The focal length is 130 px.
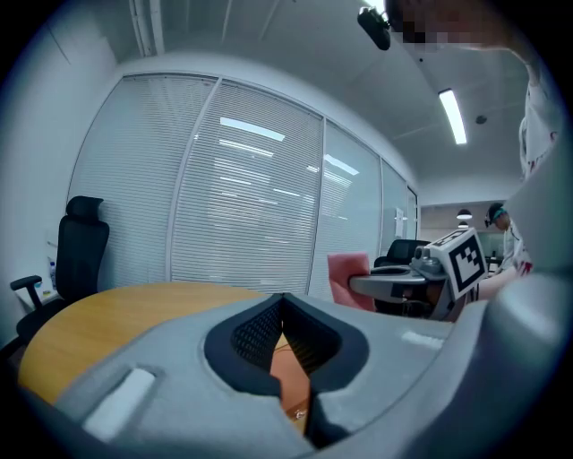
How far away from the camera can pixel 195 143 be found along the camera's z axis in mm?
780

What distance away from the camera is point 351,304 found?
0.174 m

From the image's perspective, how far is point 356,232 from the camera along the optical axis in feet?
4.648

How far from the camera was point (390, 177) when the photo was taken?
1.835 m

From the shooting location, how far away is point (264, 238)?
3.285ft

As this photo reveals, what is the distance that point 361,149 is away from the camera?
1.508m

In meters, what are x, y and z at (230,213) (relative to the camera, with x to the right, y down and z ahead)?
(-0.379, -0.098, 0.900)

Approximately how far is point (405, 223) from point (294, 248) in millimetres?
2438

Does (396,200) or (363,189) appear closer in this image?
(363,189)

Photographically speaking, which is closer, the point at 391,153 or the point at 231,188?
the point at 231,188

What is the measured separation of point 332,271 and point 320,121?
5.390 ft

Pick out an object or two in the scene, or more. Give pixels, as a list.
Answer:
- box (292, 374)

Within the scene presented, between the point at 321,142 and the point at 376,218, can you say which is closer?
the point at 321,142

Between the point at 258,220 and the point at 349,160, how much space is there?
1263 millimetres

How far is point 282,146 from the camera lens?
105.3 cm

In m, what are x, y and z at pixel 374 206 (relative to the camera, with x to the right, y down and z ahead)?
(1.183, -0.281, 1.588)

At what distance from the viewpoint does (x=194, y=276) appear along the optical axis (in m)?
0.798

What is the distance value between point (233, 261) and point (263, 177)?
0.658 m
